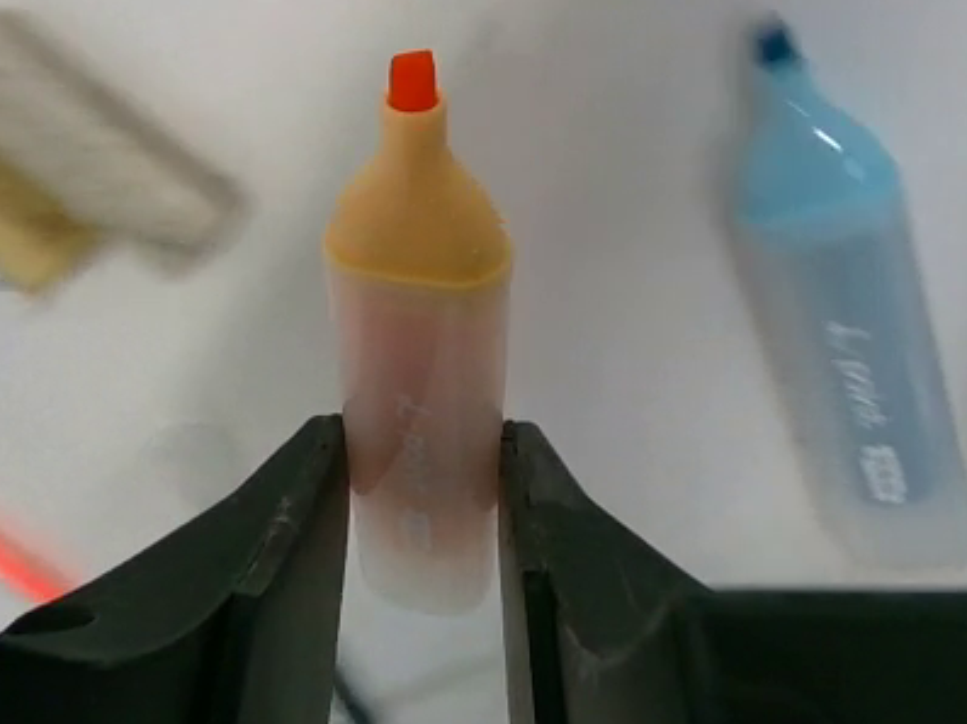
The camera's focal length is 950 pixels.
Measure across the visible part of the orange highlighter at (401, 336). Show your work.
Real span: about 2.2 cm
Edges: (342, 343), (506, 325)
Span in pixels = sqrt((506 - 342)^2 + (343 - 325)^2) = 165 px
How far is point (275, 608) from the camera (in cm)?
8.8
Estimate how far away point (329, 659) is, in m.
0.122
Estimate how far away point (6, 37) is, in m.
0.156
